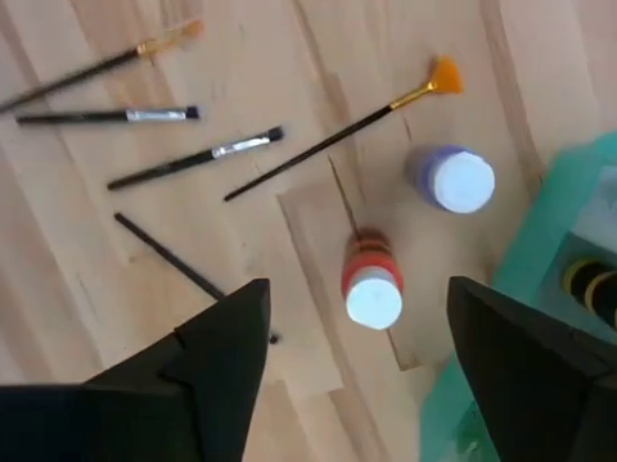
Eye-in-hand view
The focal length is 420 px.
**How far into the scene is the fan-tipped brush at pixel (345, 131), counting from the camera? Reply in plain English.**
I'd estimate 0.28 m.

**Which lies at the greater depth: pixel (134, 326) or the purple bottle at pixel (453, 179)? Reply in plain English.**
pixel (134, 326)

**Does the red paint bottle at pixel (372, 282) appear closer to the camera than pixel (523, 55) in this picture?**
yep

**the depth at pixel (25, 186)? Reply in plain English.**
0.31 m or so.

